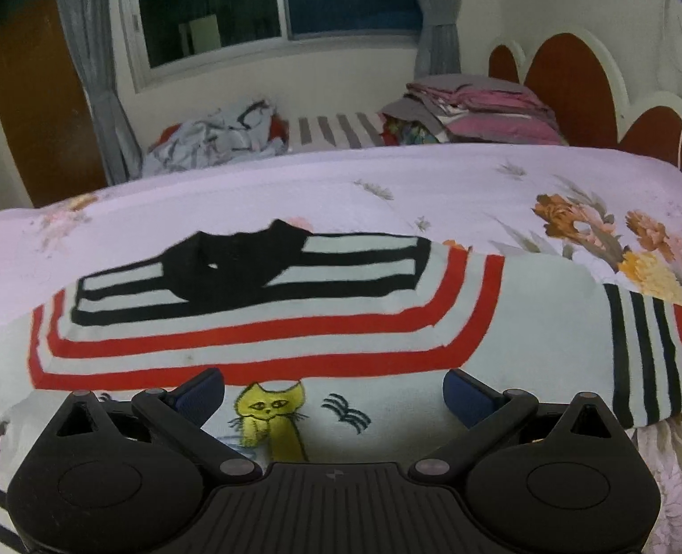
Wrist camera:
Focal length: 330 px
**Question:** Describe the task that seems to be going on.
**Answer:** The gripper seems to be about to fold or handle a sweater laid out on a bed.

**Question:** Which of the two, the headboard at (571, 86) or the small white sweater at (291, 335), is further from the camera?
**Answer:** The headboard.

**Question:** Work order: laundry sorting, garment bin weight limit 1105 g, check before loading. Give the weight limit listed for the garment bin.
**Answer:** 1105 g

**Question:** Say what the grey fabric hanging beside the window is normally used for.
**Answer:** It is a curtain, used to cover the window for privacy and to block light.

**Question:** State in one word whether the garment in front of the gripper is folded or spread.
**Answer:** Spread

